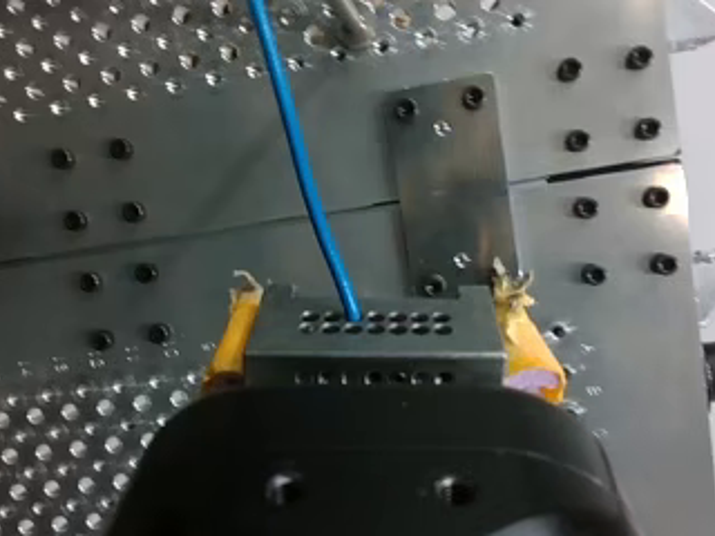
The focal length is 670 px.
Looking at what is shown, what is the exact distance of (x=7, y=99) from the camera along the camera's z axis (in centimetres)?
34.2

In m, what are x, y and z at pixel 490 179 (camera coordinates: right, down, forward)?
(0.061, -0.040, 0.305)

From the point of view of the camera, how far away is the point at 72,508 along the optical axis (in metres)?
0.366

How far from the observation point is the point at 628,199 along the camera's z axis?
0.982 ft

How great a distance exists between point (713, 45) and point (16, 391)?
0.386 metres

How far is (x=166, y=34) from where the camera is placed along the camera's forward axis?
1.068ft

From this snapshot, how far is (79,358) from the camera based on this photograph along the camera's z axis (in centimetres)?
35.4

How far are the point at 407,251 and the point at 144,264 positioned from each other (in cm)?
13.3

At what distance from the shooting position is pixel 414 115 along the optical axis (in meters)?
0.307

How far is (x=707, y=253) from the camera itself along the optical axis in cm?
32.1

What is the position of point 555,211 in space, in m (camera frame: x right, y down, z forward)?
(0.091, -0.026, 0.305)

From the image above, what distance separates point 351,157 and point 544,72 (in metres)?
0.095

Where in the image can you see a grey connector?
(369, 336)

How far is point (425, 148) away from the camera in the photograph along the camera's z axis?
0.309 metres

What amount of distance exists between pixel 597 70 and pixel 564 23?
0.025 meters

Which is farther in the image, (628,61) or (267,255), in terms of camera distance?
(267,255)

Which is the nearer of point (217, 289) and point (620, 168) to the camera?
point (620, 168)

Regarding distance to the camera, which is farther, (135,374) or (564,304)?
(135,374)
